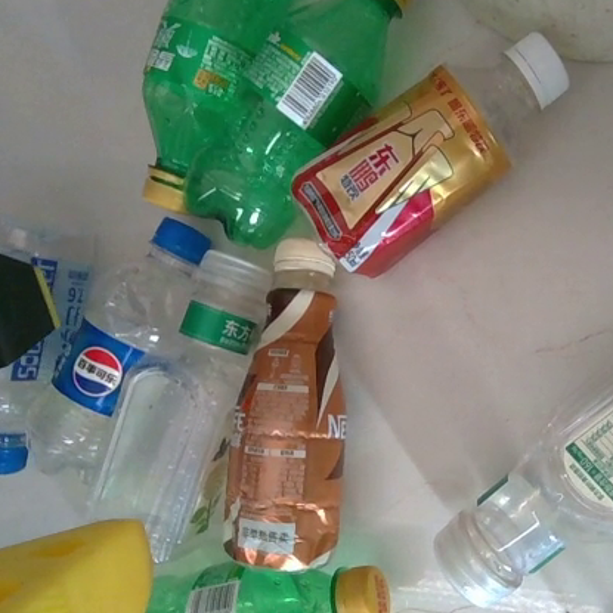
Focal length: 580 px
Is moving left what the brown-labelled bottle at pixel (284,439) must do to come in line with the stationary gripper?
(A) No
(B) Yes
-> A
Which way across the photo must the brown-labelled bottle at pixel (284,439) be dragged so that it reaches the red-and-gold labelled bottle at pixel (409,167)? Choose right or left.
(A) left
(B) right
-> B
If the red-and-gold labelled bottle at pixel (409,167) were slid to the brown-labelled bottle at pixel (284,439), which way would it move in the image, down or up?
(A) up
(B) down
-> B
